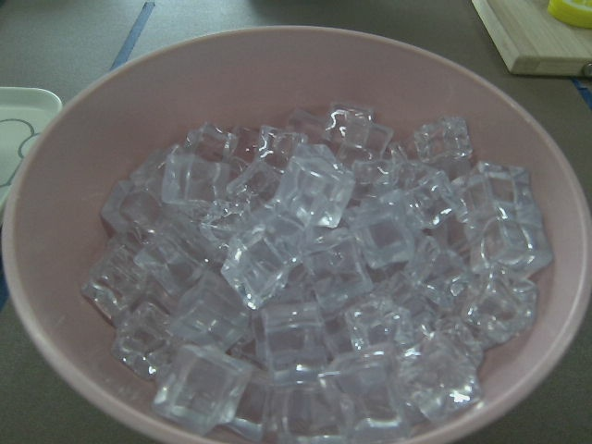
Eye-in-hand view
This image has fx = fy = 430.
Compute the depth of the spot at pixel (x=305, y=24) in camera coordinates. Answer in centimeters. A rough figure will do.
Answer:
42 cm.
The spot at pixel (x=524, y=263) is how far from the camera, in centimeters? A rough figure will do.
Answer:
16 cm.
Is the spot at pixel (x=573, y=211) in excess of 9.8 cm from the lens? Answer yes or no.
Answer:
Yes.
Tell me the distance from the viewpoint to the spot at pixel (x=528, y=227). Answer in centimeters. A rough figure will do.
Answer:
16 cm.
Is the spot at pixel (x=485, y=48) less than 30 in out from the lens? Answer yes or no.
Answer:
Yes.
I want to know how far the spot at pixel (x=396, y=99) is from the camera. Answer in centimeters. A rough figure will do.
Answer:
22 cm.
